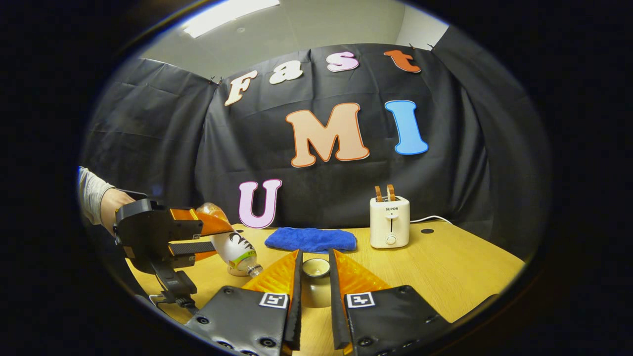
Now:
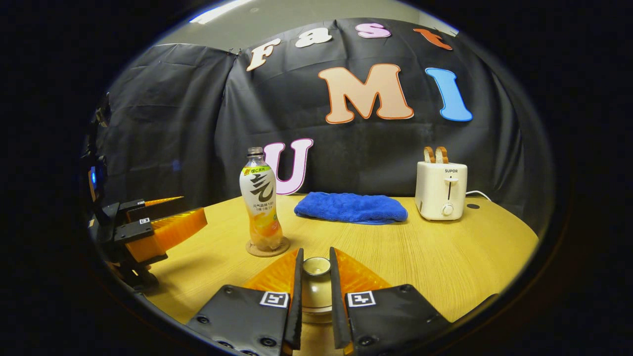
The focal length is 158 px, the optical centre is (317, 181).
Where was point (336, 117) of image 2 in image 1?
[299, 161]
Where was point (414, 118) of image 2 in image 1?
[370, 157]
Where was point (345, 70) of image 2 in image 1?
[309, 113]
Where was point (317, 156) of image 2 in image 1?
[285, 196]
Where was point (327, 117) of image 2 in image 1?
[292, 161]
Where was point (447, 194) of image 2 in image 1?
[389, 227]
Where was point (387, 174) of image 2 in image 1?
[346, 209]
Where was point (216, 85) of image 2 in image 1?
[197, 117]
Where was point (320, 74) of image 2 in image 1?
[287, 117]
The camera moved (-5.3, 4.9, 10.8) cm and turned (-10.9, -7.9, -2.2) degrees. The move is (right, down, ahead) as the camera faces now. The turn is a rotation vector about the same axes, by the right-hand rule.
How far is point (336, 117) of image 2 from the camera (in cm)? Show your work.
Same point in image 1: (299, 161)
Lens distortion: too large to triangulate
Estimated depth ≈ 62.7 cm
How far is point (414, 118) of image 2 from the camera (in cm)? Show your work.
Same point in image 1: (370, 157)
Lens distortion: too large to triangulate
Estimated depth ≈ 49.2 cm
